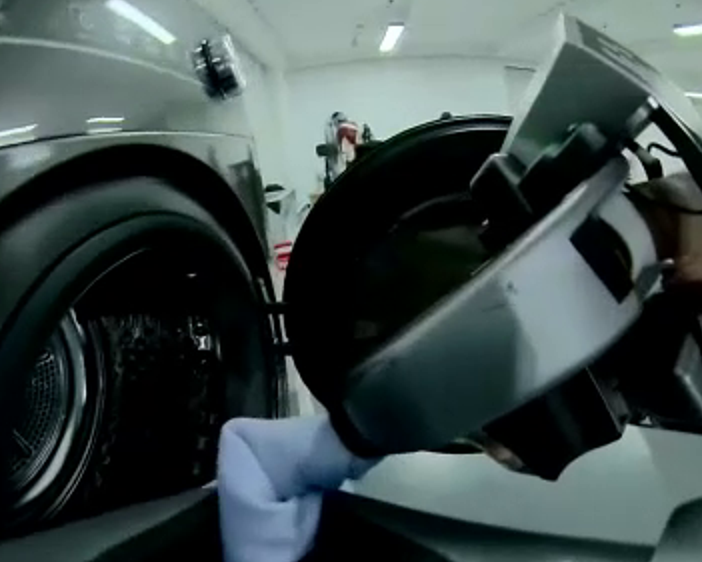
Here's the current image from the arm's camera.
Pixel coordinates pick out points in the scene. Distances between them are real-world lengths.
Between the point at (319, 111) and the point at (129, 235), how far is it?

About 553 centimetres.

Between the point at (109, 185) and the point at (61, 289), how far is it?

About 6 centimetres.

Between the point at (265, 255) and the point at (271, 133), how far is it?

About 460 centimetres.

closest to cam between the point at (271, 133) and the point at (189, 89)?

The point at (189, 89) is closer.

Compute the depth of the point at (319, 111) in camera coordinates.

It's about 488 centimetres away.

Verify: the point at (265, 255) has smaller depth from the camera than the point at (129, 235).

No

